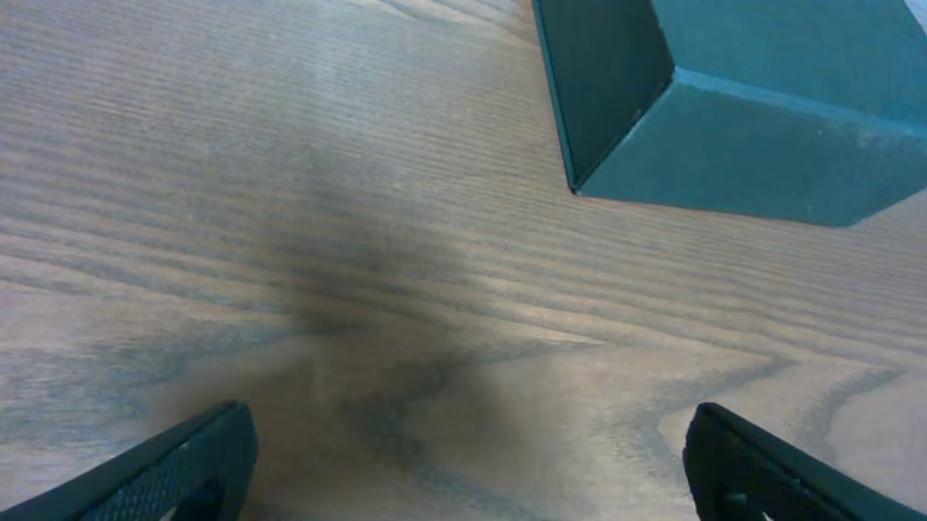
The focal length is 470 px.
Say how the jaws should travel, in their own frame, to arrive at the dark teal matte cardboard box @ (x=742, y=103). 11.3 cm right, 4.6 cm up and 12.9 cm forward
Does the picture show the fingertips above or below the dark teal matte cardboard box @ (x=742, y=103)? below
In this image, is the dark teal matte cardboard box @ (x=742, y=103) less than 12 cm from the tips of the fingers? no
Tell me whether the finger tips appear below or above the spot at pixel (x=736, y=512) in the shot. above
